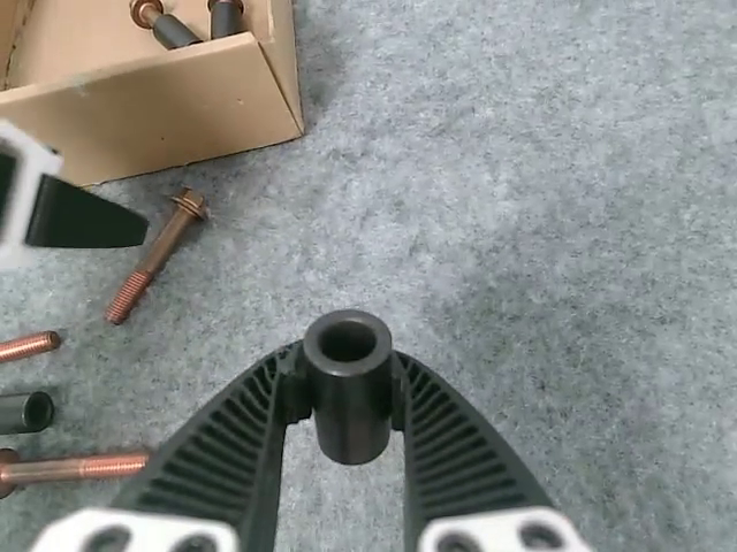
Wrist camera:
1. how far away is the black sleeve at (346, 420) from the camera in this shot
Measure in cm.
around 12.0 cm
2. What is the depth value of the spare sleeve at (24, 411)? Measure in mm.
around 226 mm
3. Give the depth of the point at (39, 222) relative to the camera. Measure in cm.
around 17.0 cm
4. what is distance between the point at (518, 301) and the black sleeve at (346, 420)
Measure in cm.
around 13.1 cm
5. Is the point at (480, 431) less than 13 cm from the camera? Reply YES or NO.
YES
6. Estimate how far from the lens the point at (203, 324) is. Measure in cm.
around 24.7 cm
